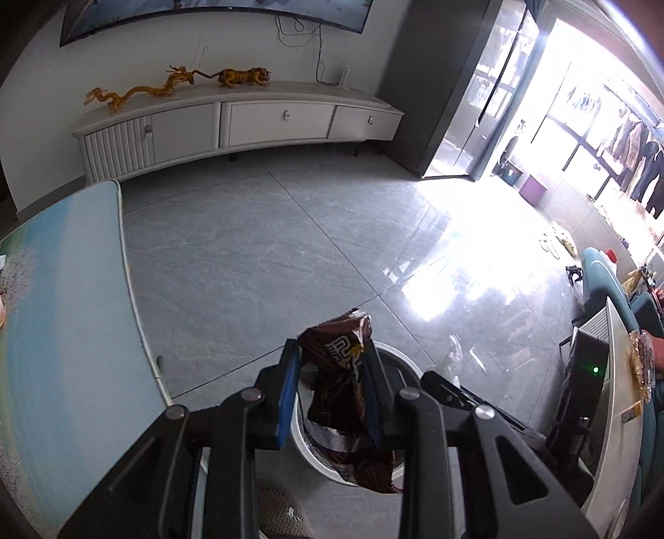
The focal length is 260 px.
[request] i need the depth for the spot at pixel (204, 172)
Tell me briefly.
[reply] Seen from the camera, the spot at pixel (204, 172) lies at a depth of 41.8 in.
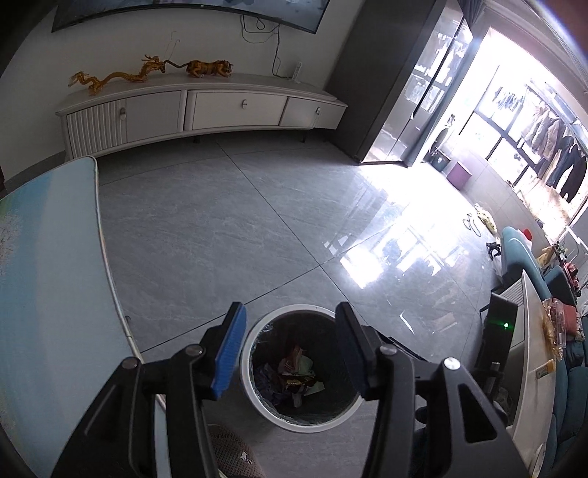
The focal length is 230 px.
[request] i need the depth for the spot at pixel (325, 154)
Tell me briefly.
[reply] Seen from the camera, the spot at pixel (325, 154) lies at a depth of 61.5 in.
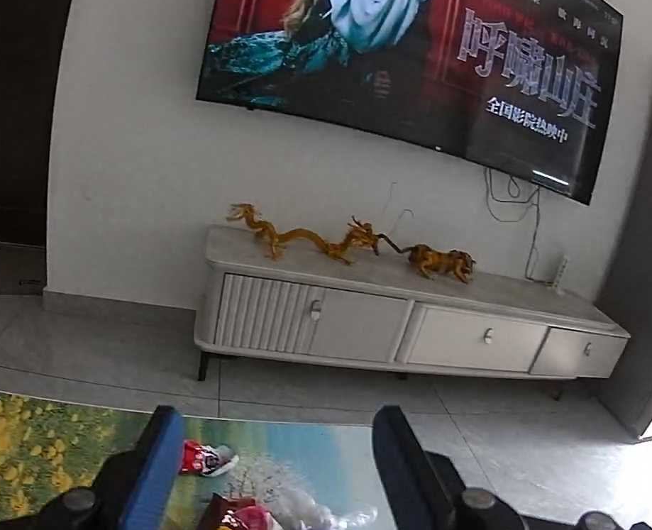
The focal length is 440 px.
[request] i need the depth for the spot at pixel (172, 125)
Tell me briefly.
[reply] Seen from the camera, the spot at pixel (172, 125) lies at a depth of 49.6 in.
